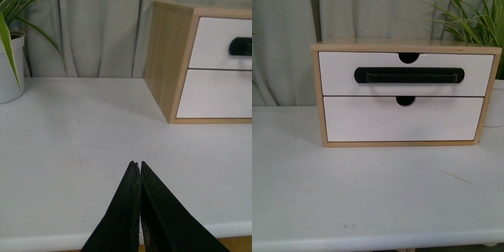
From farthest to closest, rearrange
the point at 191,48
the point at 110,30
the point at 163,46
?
the point at 110,30, the point at 163,46, the point at 191,48

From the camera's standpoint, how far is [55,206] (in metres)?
0.247

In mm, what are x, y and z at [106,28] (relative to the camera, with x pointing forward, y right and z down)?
(540, -50, -252)

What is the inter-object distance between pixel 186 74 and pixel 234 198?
0.208 metres

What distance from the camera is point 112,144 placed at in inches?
14.28

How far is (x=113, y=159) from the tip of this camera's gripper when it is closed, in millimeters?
232

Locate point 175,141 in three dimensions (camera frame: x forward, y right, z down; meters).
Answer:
(0.381, 0.088, 0.028)

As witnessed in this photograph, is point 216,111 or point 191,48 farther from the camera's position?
point 216,111

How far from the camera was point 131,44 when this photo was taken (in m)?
0.574

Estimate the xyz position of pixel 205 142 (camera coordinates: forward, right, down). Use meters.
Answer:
(0.383, 0.141, 0.030)

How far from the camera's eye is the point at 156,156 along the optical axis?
343mm

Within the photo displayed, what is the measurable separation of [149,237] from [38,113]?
414 mm

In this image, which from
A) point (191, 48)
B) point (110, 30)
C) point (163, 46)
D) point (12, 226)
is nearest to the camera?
point (12, 226)

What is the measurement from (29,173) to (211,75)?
13.24 inches

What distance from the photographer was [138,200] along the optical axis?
2.95 inches

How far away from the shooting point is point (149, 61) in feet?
1.885

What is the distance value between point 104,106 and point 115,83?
0.512 ft

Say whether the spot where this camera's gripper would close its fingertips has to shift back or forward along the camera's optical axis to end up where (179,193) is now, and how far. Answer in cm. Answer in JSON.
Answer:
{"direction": "forward", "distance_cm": 17.8}

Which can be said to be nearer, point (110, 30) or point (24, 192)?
point (24, 192)

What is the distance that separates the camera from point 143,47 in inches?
22.94

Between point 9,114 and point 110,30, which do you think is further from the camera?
point 110,30

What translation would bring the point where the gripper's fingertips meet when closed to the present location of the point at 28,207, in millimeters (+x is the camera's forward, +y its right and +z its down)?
(141, -121, 78)

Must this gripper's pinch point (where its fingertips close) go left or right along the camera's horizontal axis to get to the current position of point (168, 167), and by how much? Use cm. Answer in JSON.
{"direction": "right", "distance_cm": 6.0}

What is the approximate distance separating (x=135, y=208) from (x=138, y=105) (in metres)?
0.439

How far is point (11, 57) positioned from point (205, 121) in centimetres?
36.3

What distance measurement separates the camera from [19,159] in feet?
1.023

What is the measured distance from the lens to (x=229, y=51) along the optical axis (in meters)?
0.350
